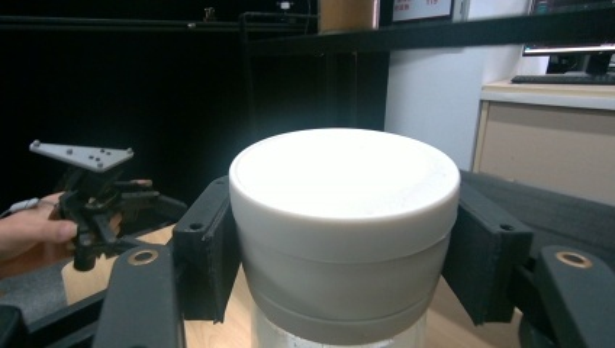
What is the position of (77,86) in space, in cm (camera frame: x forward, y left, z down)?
(105.9, 77.5, -29.7)

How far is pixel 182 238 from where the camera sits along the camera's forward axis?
2.68 inches

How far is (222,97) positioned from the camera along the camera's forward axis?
1.394 m

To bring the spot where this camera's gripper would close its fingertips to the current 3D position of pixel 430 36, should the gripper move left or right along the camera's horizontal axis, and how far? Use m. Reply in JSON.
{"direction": "right", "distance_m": 0.082}

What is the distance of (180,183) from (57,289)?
74.8 cm

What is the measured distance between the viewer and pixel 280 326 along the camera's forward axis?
67 millimetres

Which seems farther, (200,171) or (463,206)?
(200,171)

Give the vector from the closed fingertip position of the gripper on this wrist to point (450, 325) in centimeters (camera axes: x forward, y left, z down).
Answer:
(24.0, -15.3, 16.4)

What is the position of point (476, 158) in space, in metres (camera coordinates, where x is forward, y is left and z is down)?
(1.479, -0.799, -0.072)

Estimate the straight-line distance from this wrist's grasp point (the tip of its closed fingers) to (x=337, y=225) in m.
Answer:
0.061

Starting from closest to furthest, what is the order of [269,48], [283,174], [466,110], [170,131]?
[283,174], [269,48], [170,131], [466,110]

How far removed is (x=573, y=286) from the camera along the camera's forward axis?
0.054 meters

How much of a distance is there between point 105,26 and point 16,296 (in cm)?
122.6

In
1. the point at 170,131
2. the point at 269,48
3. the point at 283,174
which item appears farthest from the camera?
the point at 170,131

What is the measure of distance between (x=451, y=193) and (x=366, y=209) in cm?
1.8

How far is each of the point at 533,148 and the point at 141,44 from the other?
1591 millimetres

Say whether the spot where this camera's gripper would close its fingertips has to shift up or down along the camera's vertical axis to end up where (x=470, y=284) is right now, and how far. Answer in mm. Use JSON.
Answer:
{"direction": "down", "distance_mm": 20}

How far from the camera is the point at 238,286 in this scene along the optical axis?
35.4cm

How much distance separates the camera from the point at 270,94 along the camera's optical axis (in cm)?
153.8

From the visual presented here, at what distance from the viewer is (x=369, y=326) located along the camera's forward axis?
0.061 meters

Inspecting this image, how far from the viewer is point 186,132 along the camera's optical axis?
132.5 centimetres

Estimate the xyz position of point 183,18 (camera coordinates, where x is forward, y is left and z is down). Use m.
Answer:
(1.237, 0.486, -0.615)

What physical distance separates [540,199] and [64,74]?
4.286ft

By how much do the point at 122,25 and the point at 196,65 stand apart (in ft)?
0.939

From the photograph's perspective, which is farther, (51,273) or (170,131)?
(51,273)

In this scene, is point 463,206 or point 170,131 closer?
point 463,206

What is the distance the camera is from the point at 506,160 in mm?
1383
